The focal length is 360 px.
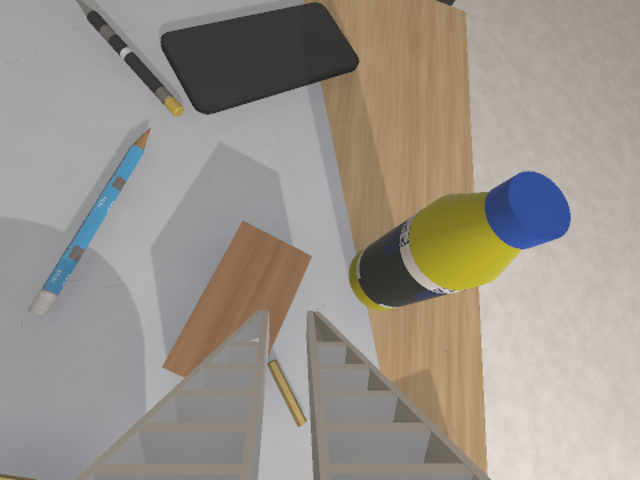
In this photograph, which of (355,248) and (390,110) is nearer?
(355,248)

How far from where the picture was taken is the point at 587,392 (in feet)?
4.061

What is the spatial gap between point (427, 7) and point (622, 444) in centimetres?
148.5

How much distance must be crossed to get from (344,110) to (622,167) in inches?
74.15

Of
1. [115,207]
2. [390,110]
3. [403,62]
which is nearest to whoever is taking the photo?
[115,207]

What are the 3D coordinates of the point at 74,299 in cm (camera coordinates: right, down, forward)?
(-15.0, 3.6, 21.0)

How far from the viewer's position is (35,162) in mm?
226

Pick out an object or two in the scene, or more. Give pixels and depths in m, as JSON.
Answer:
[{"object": "pencil", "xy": [87, 230], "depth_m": 0.216}, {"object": "pen", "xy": [132, 60], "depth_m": 0.260}, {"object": "phone", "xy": [258, 56], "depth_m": 0.298}, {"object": "block", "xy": [240, 292], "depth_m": 0.207}, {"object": "bottle", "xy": [459, 242], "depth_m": 0.169}]

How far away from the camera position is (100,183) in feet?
0.773

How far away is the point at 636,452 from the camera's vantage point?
48.20 inches

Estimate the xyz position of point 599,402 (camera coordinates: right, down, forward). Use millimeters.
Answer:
(909, 530, 1241)

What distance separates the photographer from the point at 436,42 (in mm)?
386

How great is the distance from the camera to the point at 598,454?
3.865ft

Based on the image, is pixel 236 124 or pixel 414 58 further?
pixel 414 58

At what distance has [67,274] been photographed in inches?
8.15

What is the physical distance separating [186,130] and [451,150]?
0.775 ft

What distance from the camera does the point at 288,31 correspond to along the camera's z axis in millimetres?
317

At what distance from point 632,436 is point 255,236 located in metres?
1.599
